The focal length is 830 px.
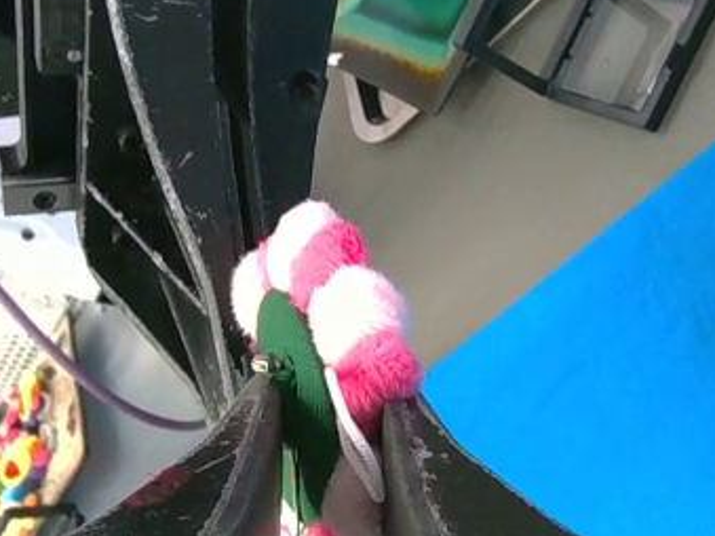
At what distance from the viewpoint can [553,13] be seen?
1.489ft

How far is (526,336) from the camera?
0.415 meters

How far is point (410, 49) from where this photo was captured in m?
0.531

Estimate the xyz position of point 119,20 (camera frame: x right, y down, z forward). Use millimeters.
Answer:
(-45, -47, 155)

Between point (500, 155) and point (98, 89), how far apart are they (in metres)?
0.321

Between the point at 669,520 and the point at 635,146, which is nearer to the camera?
the point at 669,520

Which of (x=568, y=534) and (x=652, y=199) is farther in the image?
(x=652, y=199)

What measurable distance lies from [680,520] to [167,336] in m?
0.236

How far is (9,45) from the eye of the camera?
0.865ft

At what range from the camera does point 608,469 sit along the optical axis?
0.361m

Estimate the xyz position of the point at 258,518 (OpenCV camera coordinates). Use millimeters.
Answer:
(-10, 26, 84)

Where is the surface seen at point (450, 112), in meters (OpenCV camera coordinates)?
(0.057, -0.095, 0.511)

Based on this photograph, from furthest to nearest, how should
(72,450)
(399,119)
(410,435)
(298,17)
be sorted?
(72,450) > (399,119) > (298,17) > (410,435)

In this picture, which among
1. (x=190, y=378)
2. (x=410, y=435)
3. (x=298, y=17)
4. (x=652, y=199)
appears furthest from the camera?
(x=652, y=199)

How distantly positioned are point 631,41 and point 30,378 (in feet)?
2.431

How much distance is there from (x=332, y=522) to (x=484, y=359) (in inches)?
12.32

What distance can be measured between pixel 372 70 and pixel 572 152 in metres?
0.179

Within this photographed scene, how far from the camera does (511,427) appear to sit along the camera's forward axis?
16.08 inches

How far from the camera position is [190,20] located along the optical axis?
0.521 feet

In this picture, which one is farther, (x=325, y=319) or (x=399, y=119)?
(x=399, y=119)

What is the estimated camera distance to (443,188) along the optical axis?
498 mm

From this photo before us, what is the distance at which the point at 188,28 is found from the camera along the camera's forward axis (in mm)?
159

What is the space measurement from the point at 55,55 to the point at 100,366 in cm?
70.5
